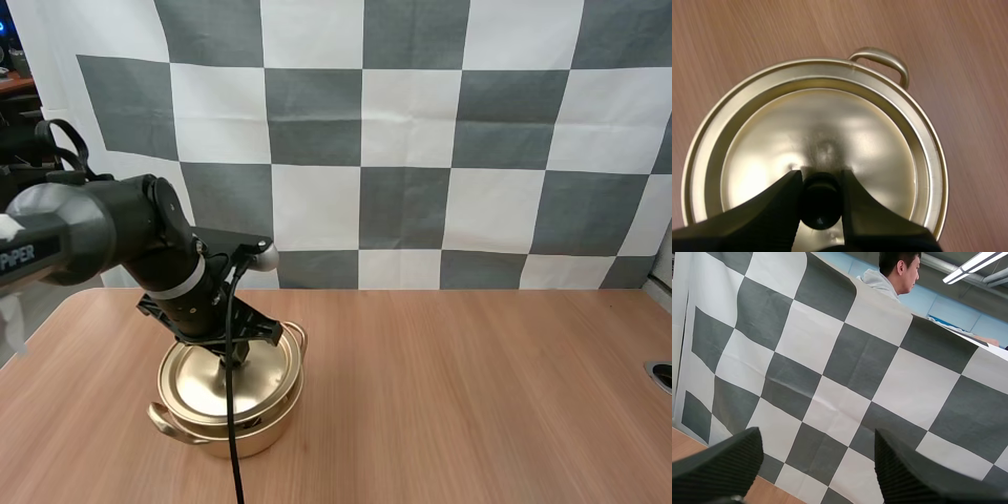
Give the depth of the lid near (829,127) relative to the camera. Use cm. Format: JSON
Answer: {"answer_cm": 14.4}
What's the distance from my viewpoint to the spot at pixel (789,13)? Use cm. Format: JSON
Answer: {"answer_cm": 24.6}
Between the lid near (829,127) and the spot at pixel (879,148), how far is it? Use cm. Format: JSON
Answer: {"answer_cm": 3.9}
Where along the depth axis is the spot at pixel (697,213), counting from the camera? Use cm. Format: JSON
Answer: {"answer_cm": 12.8}
How much larger is the depth of the spot at pixel (681,15) than that of the spot at pixel (865,103)? Use cm. Format: JSON
Answer: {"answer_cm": 9.5}
Give an estimate of the distance between the spot at pixel (789,13) and the spot at pixel (865,103). Use cm. Format: JSON
Answer: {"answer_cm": 17.6}
The spot at pixel (879,148) is how far from the camera? Use cm. Format: JSON
Answer: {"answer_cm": 14.4}
